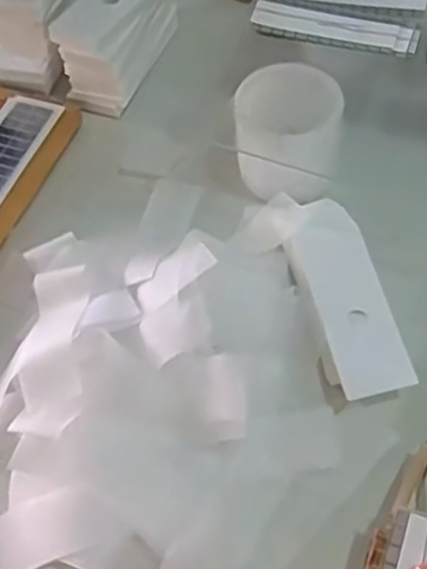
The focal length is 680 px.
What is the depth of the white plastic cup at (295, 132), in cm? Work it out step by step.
Edges: (299, 63), (299, 203)
Physical size ≈ 12.0 cm
Apparent size = 203 − 63 = 140 px
Distance from the camera = focal length × physical size ÷ apparent size = 680 × 12.0 ÷ 140 = 58.3 cm
